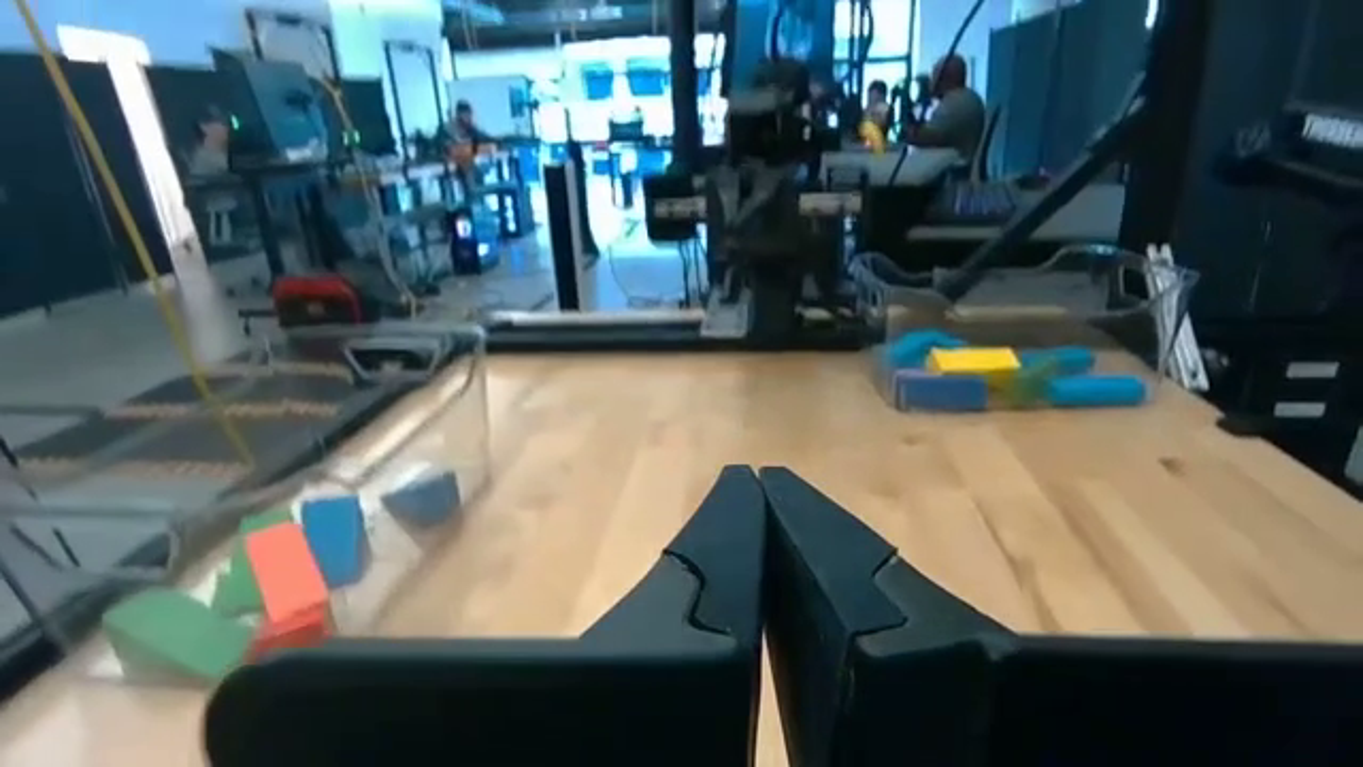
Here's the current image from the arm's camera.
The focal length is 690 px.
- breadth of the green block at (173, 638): 0.044 m
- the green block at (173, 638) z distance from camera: 0.339 m
